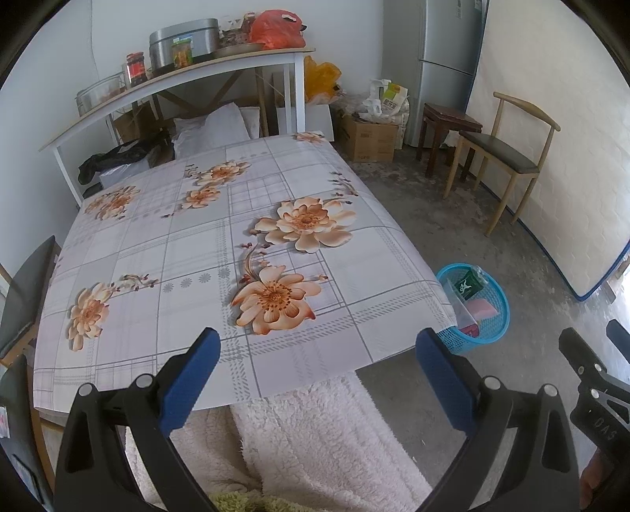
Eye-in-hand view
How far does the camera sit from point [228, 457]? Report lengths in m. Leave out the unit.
0.18

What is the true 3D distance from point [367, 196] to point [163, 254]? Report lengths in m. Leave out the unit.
0.32

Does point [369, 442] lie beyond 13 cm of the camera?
Yep

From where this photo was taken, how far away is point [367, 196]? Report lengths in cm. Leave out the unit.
37

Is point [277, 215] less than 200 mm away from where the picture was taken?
Nope

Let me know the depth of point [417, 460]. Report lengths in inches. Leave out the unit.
18

